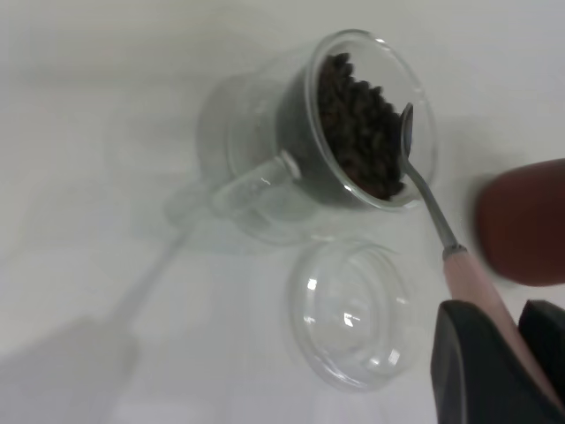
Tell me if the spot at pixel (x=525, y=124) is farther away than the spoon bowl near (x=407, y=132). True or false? True
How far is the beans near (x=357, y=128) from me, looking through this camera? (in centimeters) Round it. 27cm
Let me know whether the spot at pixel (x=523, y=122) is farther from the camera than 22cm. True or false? True
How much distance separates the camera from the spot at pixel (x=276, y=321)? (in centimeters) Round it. 29cm
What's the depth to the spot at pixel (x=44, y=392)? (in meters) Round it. 0.22m
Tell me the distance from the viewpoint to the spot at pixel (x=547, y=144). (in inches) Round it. 21in
